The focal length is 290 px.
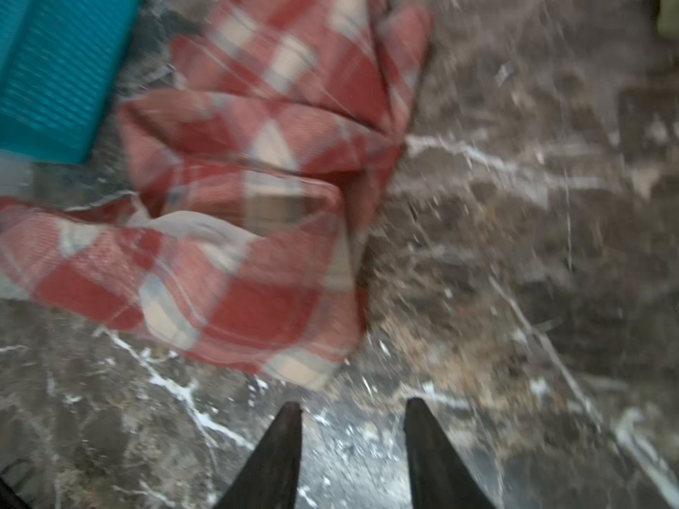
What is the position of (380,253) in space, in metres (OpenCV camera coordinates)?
(0.031, 0.000, 0.214)

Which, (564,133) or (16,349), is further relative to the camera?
(16,349)

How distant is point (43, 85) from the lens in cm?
36.4

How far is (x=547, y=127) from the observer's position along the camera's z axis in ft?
0.599

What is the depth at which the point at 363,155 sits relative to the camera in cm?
21.3

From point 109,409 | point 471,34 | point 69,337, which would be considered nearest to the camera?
point 471,34

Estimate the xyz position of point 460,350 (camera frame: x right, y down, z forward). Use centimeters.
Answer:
(7.7, 5.8, 17.9)

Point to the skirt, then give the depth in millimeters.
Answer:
[255,176], 194 millimeters

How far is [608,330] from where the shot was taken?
15.0 centimetres

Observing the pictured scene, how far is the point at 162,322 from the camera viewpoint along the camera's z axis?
0.515ft

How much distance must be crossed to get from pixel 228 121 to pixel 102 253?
0.418ft

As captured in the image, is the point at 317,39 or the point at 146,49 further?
the point at 146,49

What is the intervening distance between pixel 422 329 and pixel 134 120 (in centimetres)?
25.9

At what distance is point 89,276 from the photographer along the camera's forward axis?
0.524ft

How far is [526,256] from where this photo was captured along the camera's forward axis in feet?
0.569

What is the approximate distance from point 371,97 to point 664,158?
0.601ft

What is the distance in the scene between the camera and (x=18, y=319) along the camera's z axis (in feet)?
1.347

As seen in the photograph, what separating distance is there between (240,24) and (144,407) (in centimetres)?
35.6
